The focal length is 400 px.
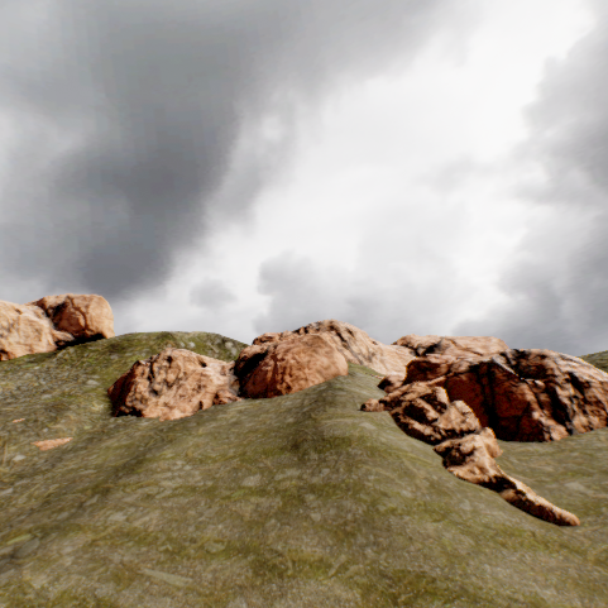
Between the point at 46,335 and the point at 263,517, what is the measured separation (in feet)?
201

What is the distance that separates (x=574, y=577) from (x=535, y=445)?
12168 mm

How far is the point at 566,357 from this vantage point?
2663 cm

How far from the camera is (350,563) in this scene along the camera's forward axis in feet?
36.3

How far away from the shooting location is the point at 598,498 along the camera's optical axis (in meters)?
15.2

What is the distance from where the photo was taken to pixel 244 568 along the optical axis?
35.9 feet

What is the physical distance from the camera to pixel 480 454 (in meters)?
17.2

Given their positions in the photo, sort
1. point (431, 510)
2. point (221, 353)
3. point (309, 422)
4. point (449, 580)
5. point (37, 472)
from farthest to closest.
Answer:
point (221, 353) → point (37, 472) → point (309, 422) → point (431, 510) → point (449, 580)

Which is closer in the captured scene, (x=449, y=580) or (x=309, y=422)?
(x=449, y=580)

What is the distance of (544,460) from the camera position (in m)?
19.5

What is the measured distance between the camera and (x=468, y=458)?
16.9 m

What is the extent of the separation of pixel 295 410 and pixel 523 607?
15.9 m

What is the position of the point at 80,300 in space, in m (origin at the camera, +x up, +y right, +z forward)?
(0.32, -38.25, 65.91)

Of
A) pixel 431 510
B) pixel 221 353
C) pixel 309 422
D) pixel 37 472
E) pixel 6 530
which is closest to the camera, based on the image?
pixel 431 510

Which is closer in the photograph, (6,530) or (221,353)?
(6,530)

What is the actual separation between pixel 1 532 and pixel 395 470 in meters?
16.3

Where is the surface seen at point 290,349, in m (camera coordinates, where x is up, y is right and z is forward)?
(-4.04, -1.29, 33.74)

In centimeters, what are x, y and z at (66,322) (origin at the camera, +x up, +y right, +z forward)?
(-344, -3953, 6360)

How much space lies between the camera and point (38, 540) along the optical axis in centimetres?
1327

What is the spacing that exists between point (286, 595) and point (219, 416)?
59.5 feet

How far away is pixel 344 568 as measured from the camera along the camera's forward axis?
10.9 m

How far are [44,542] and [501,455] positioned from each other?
20.1 metres

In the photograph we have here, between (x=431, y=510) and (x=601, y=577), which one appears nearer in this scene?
(x=601, y=577)
